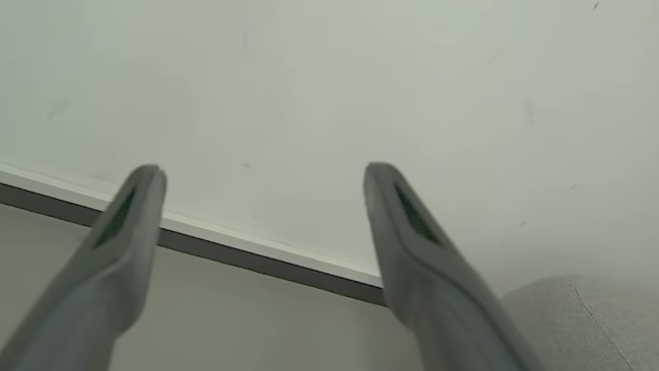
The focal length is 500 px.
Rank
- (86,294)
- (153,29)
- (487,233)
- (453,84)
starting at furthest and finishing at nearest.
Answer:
1. (487,233)
2. (453,84)
3. (153,29)
4. (86,294)

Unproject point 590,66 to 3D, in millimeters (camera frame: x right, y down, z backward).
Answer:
(367, -171, -742)

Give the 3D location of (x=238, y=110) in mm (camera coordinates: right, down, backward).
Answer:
(-128, -107, -692)

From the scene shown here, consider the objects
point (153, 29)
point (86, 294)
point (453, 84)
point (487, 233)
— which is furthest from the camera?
point (487, 233)

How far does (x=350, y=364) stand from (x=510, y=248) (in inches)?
14.06

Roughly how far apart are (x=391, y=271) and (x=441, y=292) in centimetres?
1.4

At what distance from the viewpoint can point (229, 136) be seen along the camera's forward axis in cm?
71.4

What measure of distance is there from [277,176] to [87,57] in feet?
1.078

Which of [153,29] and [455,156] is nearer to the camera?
[153,29]

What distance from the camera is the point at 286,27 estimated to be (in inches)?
24.78

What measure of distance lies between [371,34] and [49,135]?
1.569ft

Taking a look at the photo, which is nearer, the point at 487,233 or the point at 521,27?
the point at 521,27

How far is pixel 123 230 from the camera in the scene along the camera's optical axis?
8.8cm

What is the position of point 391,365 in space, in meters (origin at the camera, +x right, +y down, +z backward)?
(0.100, 0.295, -0.872)

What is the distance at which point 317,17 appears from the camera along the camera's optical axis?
630 mm

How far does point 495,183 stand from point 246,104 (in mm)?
428

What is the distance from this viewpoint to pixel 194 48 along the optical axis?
624mm

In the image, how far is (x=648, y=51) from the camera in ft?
2.437

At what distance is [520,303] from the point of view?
67.6 cm

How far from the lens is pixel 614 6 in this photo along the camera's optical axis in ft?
2.269

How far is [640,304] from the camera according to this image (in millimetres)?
635

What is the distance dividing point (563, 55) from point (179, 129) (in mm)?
549

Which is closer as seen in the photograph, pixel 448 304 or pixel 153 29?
pixel 448 304
